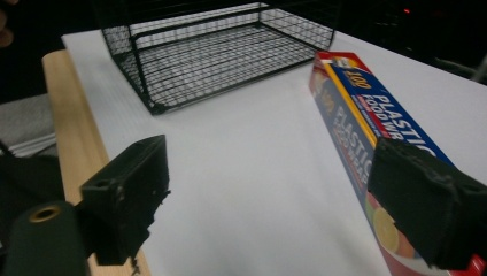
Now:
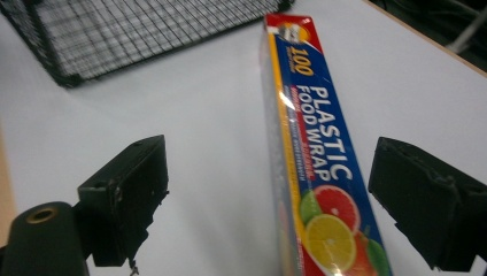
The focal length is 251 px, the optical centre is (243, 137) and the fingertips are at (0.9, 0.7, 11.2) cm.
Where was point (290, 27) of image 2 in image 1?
[340, 59]
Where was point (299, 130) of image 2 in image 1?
[376, 123]
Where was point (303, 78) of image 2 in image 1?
[365, 90]
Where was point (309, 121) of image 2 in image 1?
[381, 117]
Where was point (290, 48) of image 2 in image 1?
[345, 72]
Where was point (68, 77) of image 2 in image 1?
[155, 105]
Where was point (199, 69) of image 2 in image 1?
[262, 98]
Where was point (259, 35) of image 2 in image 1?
[304, 73]
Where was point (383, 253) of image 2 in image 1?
out of view
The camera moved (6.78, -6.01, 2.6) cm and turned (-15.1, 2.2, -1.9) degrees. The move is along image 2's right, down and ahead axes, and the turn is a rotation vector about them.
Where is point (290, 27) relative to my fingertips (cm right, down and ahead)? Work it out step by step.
Match in image 1: (340, 59)
Lens distortion: small
Corrected for the turn = (340, 59) rotated by (15.1, -2.2, 1.9) degrees = (345, -16)
Disparity in x = 345 - 290 = 55 px
Pixels from centre = 345 - 243 = 102 px
Depth = (focal length · move right - pixels from centre · move ahead) / disparity = (251 · 6.78 - 102 · 2.6) / 55 = (1701.78 - 265.2) / 55 = 1436.58 / 55 = 26.1 cm
Right of the camera = (x - centre x) · depth / focal length = (290 - 243) · 26.1 / 251 = 4.9 cm
Down from the camera = (y - centre y) · depth / focal length = (27 - 137) · 26.1 / 251 = -11.4 cm
From the fingertips = (right, down, depth) - fingertips = (4.9, -11.4, 26.1) - (0.9, 0.7, 11.2) = (4.0, -12.1, 14.9) cm
Between the fingers? no
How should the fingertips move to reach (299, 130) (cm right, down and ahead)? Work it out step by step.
Match in image 1: (376, 123)
Lens distortion: small
Corrected for the turn = (376, 123) rotated by (15.1, -2.2, 1.9) degrees = (371, 60)
Disparity in x = 371 - 299 = 72 px
Pixels from centre = 371 - 243 = 128 px
Depth = (focal length · move right - pixels from centre · move ahead) / disparity = (251 · 6.78 - 128 · 2.6) / 72 = (1701.78 - 332.8) / 72 = 1368.98 / 72 = 19.0 cm
Right of the camera = (x - centre x) · depth / focal length = (299 - 243) · 19.0 / 251 = 4.2 cm
Down from the camera = (y - centre y) · depth / focal length = (130 - 137) · 19.0 / 251 = -0.5 cm
From the fingertips = (right, down, depth) - fingertips = (4.2, -0.5, 19.0) - (0.9, 0.7, 11.2) = (3.3, -1.2, 7.8) cm
Between the fingers? no
